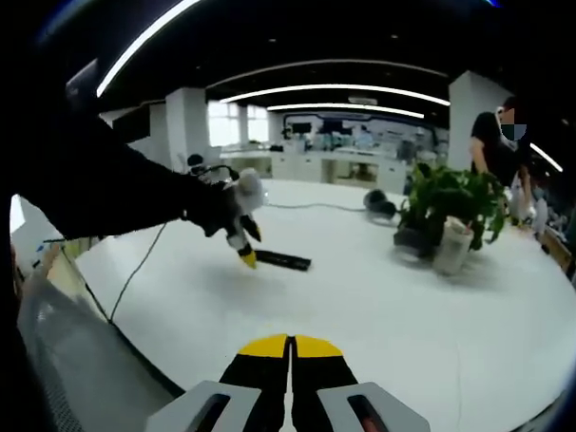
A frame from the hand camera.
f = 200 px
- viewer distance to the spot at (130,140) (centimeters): 148.6
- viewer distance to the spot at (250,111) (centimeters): 541.5
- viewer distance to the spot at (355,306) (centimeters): 32.9
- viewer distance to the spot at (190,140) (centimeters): 377.9
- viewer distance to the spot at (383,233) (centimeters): 59.7
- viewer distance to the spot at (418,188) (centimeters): 48.2
